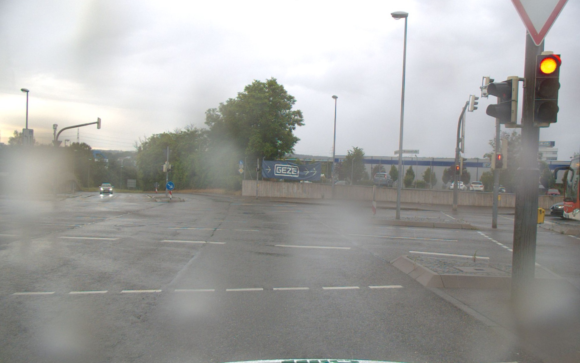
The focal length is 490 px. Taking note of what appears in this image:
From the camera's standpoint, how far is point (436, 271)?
25.1ft

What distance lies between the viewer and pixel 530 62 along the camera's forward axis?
20.7 ft

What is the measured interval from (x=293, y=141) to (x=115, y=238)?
36.6 metres

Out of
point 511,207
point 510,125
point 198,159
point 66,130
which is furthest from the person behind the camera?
point 198,159

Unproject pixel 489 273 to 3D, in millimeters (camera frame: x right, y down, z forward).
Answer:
(3091, 1435, 7733)

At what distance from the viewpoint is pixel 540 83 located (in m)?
6.11

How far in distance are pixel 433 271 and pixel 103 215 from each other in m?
17.1

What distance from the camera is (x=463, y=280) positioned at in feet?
24.1

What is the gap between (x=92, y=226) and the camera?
1645cm

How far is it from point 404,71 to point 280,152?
31349mm

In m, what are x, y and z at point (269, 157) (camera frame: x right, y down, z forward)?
(-2.61, -2.01, 49.70)

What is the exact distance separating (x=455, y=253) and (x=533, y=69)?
17.7 feet

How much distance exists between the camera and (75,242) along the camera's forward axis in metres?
12.0

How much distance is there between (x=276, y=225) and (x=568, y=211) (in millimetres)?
13502

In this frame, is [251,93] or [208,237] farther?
[251,93]

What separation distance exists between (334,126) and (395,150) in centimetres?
1876

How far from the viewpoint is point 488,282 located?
7.43 meters

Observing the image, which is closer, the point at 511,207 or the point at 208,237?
the point at 208,237

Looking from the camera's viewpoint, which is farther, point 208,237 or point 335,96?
point 335,96

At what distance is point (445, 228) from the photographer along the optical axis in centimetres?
1730

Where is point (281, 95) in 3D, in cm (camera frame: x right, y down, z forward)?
(-139, -805, 4979)

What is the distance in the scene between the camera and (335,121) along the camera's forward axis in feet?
129

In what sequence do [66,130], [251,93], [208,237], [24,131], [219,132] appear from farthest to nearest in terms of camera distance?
1. [219,132]
2. [251,93]
3. [66,130]
4. [24,131]
5. [208,237]
